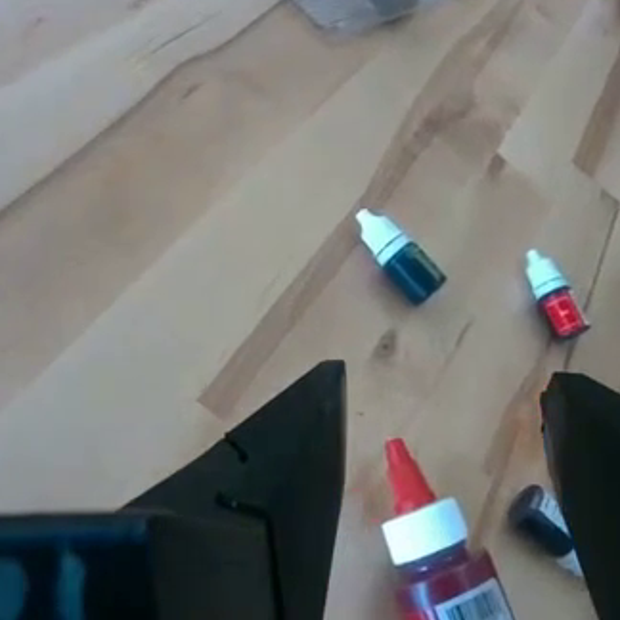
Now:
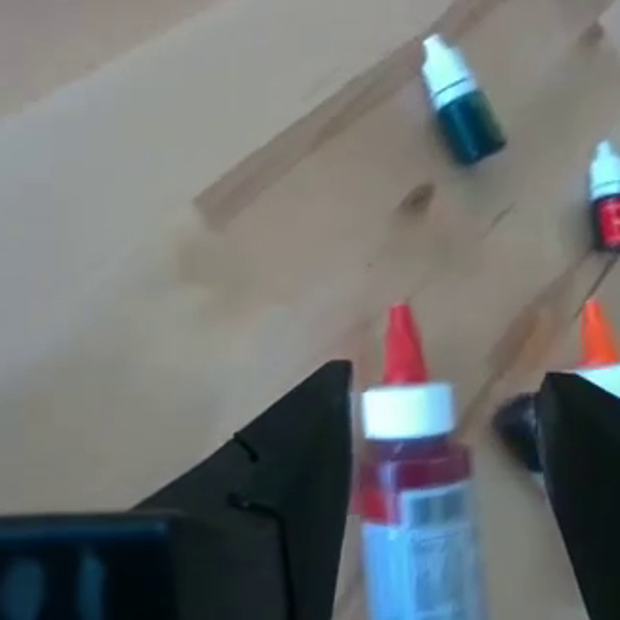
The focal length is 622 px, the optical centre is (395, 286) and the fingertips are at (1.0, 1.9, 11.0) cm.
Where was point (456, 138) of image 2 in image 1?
[405, 285]
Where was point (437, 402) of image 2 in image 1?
[448, 517]
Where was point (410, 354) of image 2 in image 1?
[413, 482]
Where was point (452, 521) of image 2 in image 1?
[488, 618]
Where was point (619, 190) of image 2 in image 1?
[556, 286]
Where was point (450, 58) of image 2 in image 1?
[381, 222]
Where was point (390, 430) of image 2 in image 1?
[412, 553]
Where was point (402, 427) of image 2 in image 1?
[423, 547]
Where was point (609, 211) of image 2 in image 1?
[553, 306]
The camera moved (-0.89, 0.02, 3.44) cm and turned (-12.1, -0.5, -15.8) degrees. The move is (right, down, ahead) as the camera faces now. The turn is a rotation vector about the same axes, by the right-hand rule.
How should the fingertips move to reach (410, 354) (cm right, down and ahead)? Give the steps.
In image 1: (413, 482)
Lens distortion: small
Corrected for the turn = (413, 482) rotated by (12.1, 0.5, 15.8) degrees = (383, 345)
Shift in x = 383 − 410 = -27 px
Pixels from centre = 383 − 395 = -12 px
Depth = (focal length × move right − pixels from centre × move ahead) / shift = (622 × (-0.89) − (-12) × 3.44) / (-27) = (-553.58 − (-41.28)) / (-27) = -512.3 / (-27) = 19.0 cm
Right of the camera = (x − centre x) × depth / focal length = (410 − 395) × 19.0 / 622 = 0.5 cm
Down from the camera = (y − centre y) × depth / focal length = (354 − 286) × 19.0 / 622 = 2.1 cm
Offset = (right, down, depth) − fingertips = (0.5, 2.1, 19.0) − (1.0, 1.9, 11.0) = (-0.5, 0.2, 8.0) cm
Between the fingers? no
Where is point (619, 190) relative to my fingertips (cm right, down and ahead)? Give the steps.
In image 1: (556, 286)
Lens distortion: small
Corrected for the turn = (556, 286) rotated by (12.1, 0.5, 15.8) degrees = (576, 200)
Shift in x = 576 − 619 = -43 px
Pixels from centre = 576 − 395 = 181 px
Depth = (focal length × move right − pixels from centre × move ahead) / shift = (622 × (-0.89) − 181 × 3.44) / (-43) = (-553.58 − 622.64) / (-43) = -1176.22 / (-43) = 27.4 cm
Right of the camera = (x − centre x) × depth / focal length = (619 − 395) × 27.4 / 622 = 9.9 cm
Down from the camera = (y − centre y) × depth / focal length = (190 − 286) × 27.4 / 622 = -4.2 cm
Offset = (right, down, depth) − fingertips = (9.9, -4.2, 27.4) − (1.0, 1.9, 11.0) = (8.9, -6.1, 16.4) cm
Between the fingers? no
